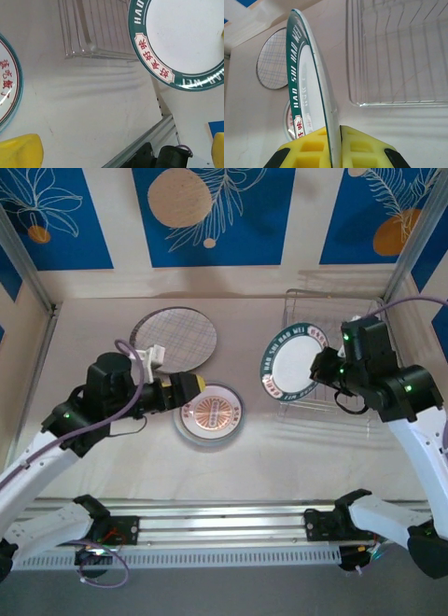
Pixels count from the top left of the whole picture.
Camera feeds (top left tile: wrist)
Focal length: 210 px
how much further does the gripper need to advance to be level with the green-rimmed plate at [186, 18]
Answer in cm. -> 21.7 centimetres
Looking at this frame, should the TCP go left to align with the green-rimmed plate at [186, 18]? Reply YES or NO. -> NO
